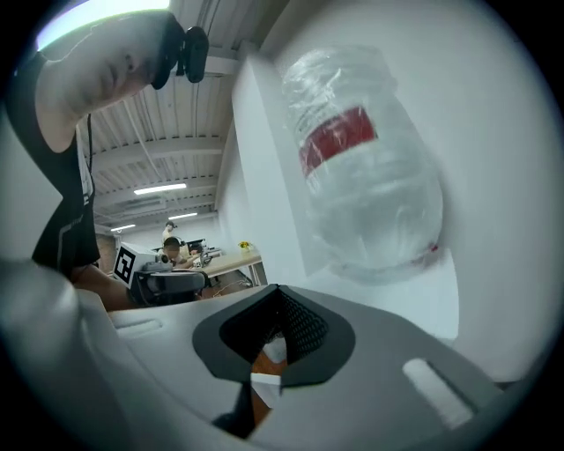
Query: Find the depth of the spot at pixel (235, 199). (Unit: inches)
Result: 86.1 in
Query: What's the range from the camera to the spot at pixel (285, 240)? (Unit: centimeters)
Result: 65.8 cm
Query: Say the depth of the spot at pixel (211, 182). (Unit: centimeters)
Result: 362.9 cm
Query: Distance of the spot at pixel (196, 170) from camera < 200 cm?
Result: no
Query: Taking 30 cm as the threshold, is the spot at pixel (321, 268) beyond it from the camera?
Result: yes
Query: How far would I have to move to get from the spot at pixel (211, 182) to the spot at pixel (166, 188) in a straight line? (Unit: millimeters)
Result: 1427 mm
